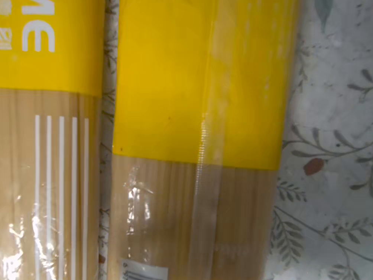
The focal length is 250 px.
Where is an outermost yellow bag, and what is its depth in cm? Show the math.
Location: (193, 149)
Opposite edges: (111, 173), (276, 181)
Apparent size = sqrt((276 - 111)**2 + (181 - 173)**2) = 165 px
True size ~ 7.7 cm
Depth = focal length * true size / apparent size = 250 * 7.7 / 165 = 11.7 cm
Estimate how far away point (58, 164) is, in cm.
11.8
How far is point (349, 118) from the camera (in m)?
0.13
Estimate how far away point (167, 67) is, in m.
0.11
